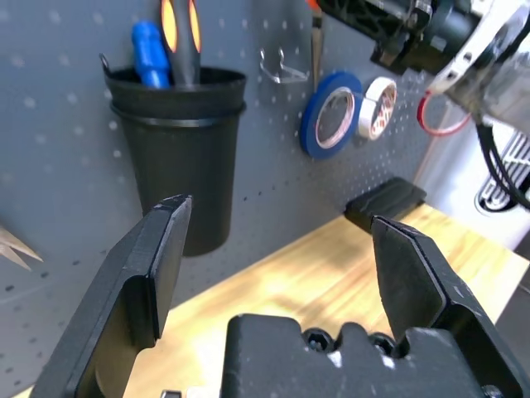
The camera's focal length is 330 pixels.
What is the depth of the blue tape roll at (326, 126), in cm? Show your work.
Actual size ≈ 11.1 cm
Endpoints: (313, 156), (351, 74)
Size in the image = √((351 − 313)² + (156 − 74)²) = 90 px
Distance = focal length × actual size ÷ size in the image = 330 × 11.1 ÷ 90 = 40.7 cm
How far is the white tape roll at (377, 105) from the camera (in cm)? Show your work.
Actual size ≈ 8.5 cm
Endpoints: (367, 138), (387, 78)
Size in the image = √((387 − 367)² + (138 − 78)²) = 63 px
Distance = focal length × actual size ÷ size in the image = 330 × 8.5 ÷ 63 = 44.5 cm
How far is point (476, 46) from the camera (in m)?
0.22
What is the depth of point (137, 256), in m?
0.09
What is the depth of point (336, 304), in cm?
47.0
